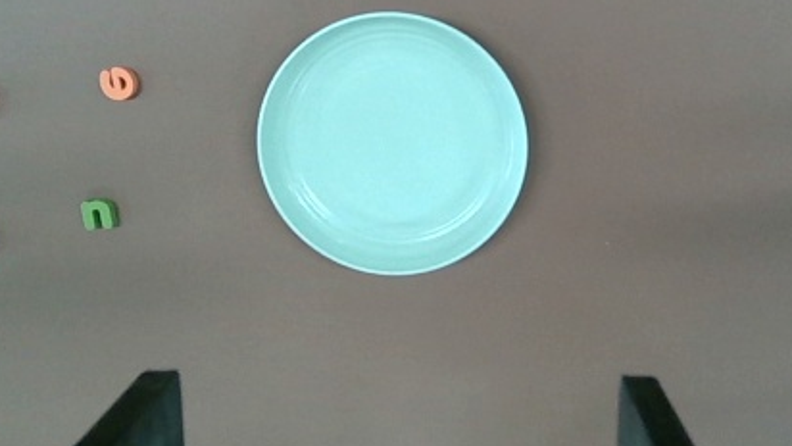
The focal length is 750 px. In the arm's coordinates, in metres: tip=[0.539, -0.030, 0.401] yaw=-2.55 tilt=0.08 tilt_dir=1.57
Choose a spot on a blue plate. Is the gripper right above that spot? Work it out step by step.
Blue plate: pixel (395, 137)
Where the gripper would land: (461, 104)
Error right in the image ≈ -0.050 m
Error up in the image ≈ -0.026 m
Image right, in the arm's axes = (cos(yaw), sin(yaw)) = (cos(-2.55), sin(-2.55)) = (-0.830, -0.558)
Image up, in the arm's axes = (-sin(yaw), cos(yaw)) = (0.558, -0.830)
Move = error right · image right + error up · image up = -0.050 · (-0.830, -0.558) + (-0.026) · (0.558, -0.830) = (0.027, 0.049) m
Goal = tip + move = (0.539, -0.030) + (0.027, 0.049) = (0.566, 0.019) m
Distance to move = √(0.027² + 0.049²) = 0.056 m
Lined up (within 0.02 m)? 0.056 ≥ 0.02, so no
